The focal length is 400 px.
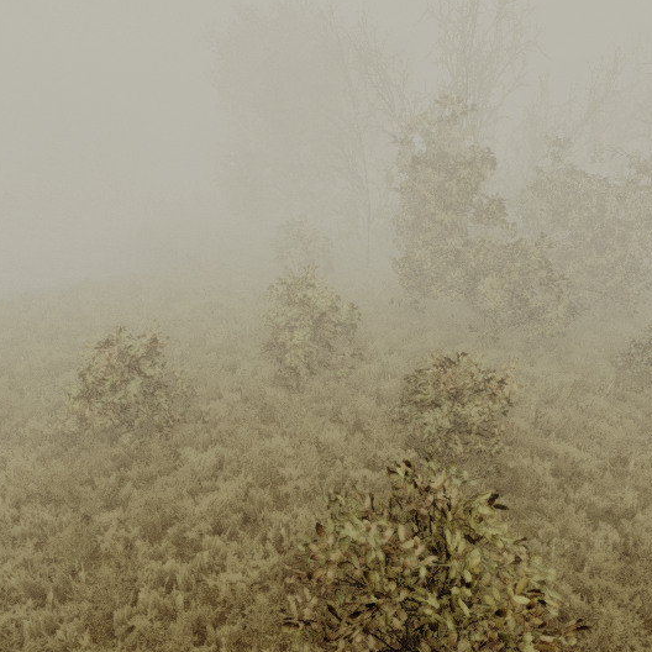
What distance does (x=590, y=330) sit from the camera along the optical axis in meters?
11.7

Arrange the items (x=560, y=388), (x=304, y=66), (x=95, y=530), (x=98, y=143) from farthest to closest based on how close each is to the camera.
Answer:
(x=98, y=143)
(x=304, y=66)
(x=560, y=388)
(x=95, y=530)

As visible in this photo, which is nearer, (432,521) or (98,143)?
(432,521)

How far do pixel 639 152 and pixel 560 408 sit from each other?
982 centimetres

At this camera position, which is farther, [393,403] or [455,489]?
[393,403]

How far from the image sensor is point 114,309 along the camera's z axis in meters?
14.4

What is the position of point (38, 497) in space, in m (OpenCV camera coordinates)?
(-4.49, 2.69, 6.07)

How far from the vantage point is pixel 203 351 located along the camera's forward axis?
10781 millimetres

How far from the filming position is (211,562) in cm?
499

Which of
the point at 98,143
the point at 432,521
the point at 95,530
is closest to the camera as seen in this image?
the point at 432,521

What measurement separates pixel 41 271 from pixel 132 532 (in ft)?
71.1

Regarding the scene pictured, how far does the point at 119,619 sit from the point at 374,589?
11.7 feet

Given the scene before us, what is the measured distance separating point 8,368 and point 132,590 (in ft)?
27.6

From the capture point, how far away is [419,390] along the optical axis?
6.29 meters

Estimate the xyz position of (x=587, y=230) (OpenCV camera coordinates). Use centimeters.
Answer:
(890, -322, 1360)

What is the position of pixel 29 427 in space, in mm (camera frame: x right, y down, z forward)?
(-5506, 1907, 7271)

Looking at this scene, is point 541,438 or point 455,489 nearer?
point 455,489

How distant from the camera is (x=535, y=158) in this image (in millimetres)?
18379

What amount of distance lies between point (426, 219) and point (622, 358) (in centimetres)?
625
